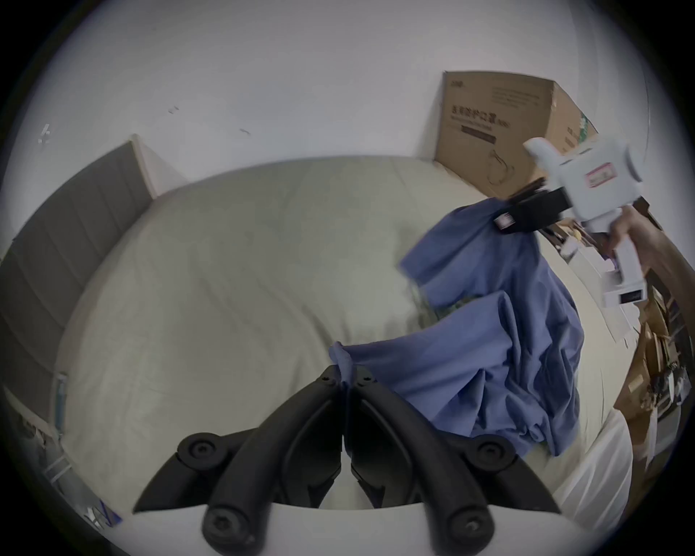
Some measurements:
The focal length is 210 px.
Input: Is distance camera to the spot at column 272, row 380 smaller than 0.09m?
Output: No.
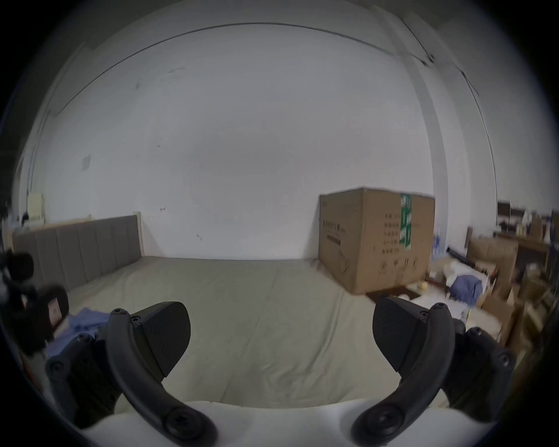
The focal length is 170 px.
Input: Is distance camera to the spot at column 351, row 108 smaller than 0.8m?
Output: No.
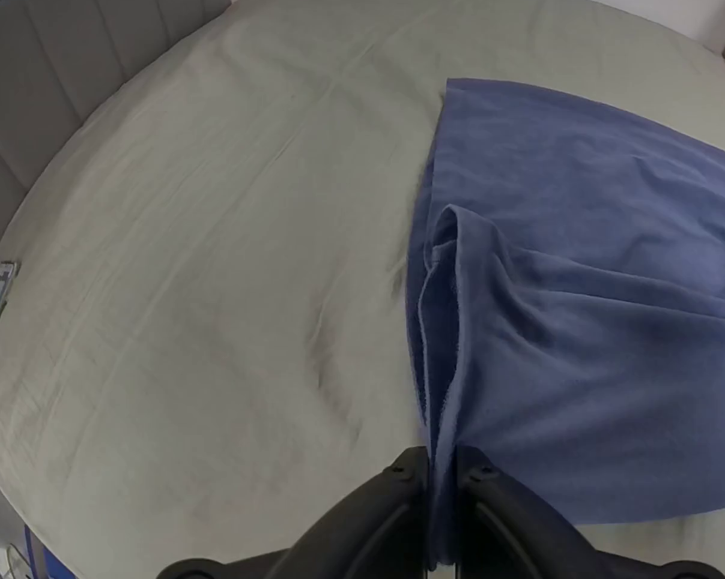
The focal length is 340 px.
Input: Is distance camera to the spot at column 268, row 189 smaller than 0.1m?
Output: No.
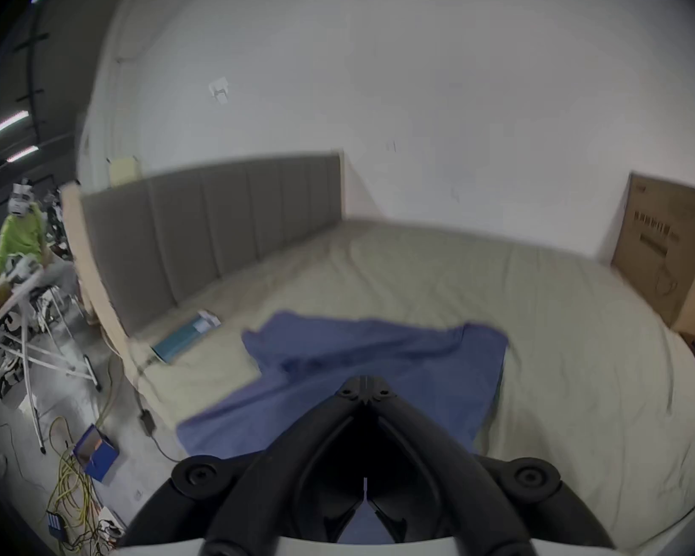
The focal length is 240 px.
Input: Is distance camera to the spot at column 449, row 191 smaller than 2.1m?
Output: Yes.
